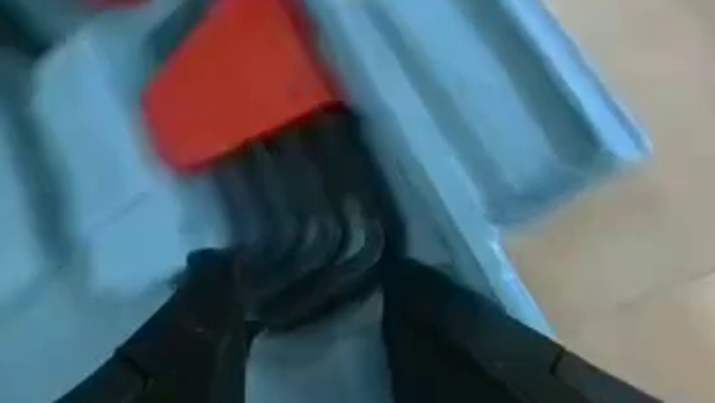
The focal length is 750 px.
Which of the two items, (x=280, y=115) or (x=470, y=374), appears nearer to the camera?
(x=470, y=374)

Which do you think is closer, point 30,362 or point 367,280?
point 367,280

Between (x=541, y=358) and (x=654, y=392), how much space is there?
0.05 metres

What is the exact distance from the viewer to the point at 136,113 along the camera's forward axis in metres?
0.13

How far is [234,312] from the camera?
0.09m

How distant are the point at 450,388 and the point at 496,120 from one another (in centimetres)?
3.8

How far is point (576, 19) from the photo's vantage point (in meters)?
0.13

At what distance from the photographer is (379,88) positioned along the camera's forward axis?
0.11 m

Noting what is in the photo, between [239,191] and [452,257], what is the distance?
0.04 metres

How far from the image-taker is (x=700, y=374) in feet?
0.38

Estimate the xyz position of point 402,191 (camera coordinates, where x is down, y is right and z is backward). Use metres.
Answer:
(-0.002, 0.006, -0.115)

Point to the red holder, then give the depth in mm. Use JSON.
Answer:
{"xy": [239, 62], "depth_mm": 125}

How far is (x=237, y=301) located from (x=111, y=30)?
8.0cm

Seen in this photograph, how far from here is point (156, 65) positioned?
0.14 meters

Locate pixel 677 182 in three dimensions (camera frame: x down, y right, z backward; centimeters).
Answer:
(-0.3, 4.7, -11.9)

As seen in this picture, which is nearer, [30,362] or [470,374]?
[470,374]

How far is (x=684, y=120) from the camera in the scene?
0.12 meters

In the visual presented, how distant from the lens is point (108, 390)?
64 millimetres
